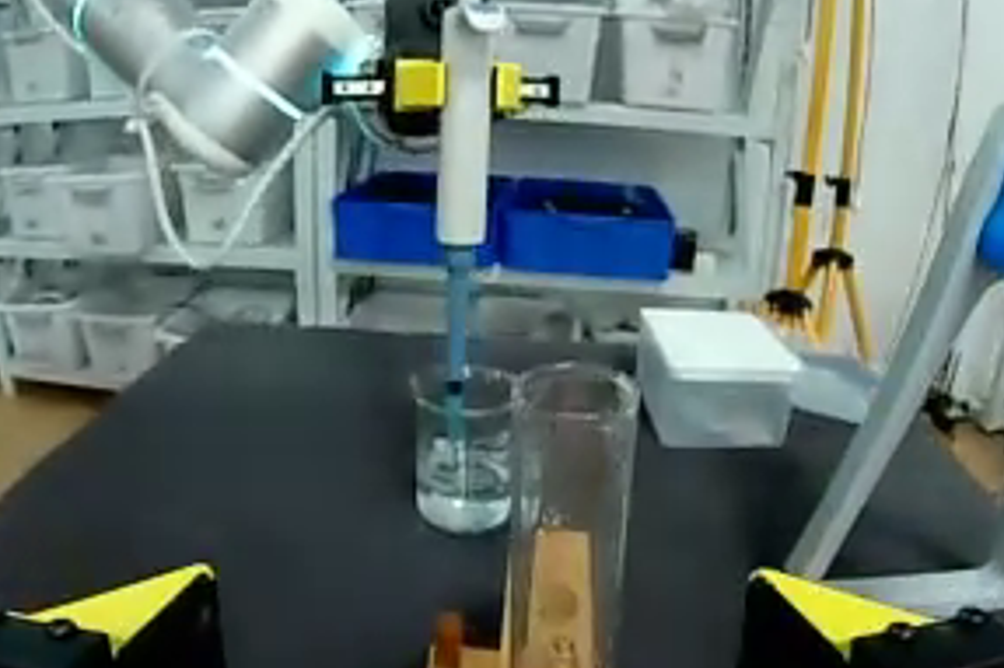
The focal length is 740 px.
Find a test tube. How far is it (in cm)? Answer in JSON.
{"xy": [578, 536], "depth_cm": 11.9}
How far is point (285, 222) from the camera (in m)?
2.037
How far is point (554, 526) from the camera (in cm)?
11.9
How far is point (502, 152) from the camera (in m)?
2.306
